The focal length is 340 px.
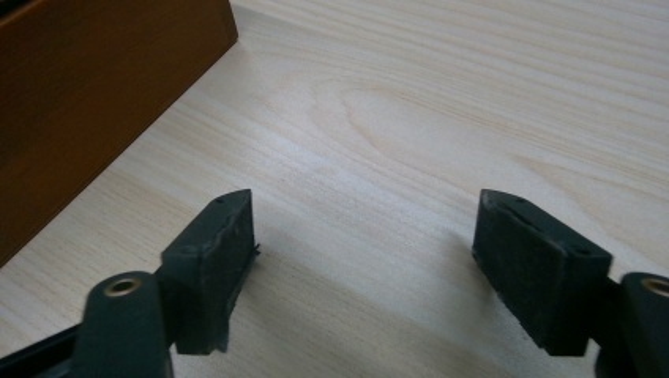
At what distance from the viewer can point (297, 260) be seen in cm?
10.4

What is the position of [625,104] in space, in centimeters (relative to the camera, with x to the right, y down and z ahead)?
(11.4, -3.3, 13.3)

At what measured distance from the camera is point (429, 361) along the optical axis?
0.089 meters

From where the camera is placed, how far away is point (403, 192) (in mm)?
115

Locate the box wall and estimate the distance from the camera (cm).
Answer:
[87,101], 10.6 cm

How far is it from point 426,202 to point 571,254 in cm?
5.5

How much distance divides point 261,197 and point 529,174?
92 millimetres

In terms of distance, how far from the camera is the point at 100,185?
11.8cm

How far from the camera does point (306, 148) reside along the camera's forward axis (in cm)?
12.5

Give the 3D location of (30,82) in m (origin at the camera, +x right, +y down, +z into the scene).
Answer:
(-0.080, -0.028, 0.090)

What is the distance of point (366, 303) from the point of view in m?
0.097

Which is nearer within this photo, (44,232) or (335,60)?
(44,232)

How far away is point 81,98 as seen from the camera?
0.104 metres

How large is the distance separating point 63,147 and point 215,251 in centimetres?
7.6

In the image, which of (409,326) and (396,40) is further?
(396,40)

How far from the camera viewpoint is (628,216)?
0.357ft

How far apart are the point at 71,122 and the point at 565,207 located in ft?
0.517

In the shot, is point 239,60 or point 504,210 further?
point 239,60
